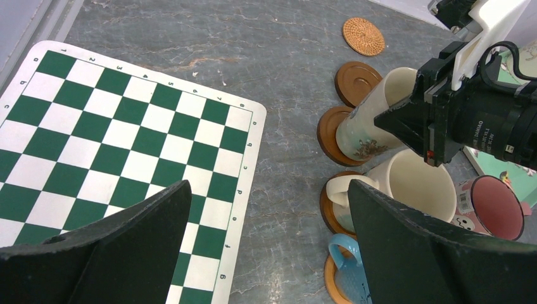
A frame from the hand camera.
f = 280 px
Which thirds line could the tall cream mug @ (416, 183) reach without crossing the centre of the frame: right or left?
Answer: Right
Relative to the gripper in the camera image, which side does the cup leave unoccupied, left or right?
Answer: Left
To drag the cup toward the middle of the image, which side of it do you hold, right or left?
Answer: Left
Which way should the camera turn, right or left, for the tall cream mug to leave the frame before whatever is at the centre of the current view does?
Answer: Left
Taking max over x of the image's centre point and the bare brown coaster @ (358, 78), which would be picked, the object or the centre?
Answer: The object
